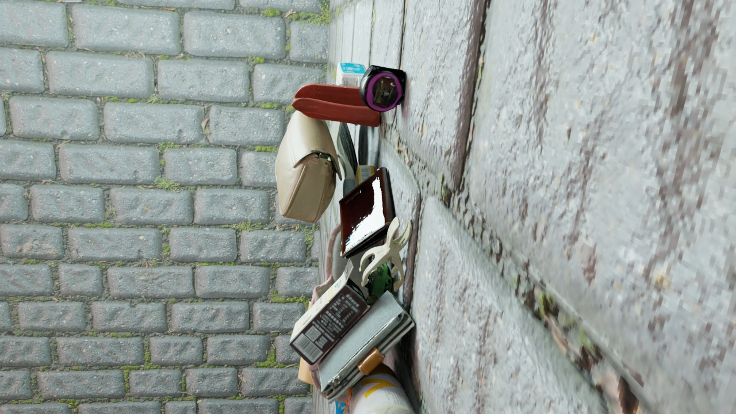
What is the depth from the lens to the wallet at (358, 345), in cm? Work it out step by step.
Opposite edges: (320, 390), (403, 308)
Real span parallel to the image plane: about 13.8 cm
Span in the image = sqrt((403 - 320)^2 + (390 - 308)^2) = 117 px
Focal length: about 530 px
Depth = focal length * real span / span in the image = 530 * 13.8 / 117 = 62.5 cm
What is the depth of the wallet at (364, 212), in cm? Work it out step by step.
Opposite edges: (384, 167), (342, 257)
Real span parallel to the image plane: about 14.3 cm
Span in the image = sqrt((384 - 342)^2 + (257 - 167)^2) = 99 px
Depth = focal length * real span / span in the image = 530 * 14.3 / 99 = 76.6 cm
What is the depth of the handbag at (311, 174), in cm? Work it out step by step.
Opposite edges: (323, 120), (286, 217)
Real span parallel to the image plane: about 17.9 cm
Span in the image = sqrt((323 - 286)^2 + (217 - 120)^2) = 104 px
Depth = focal length * real span / span in the image = 530 * 17.9 / 104 = 91.2 cm
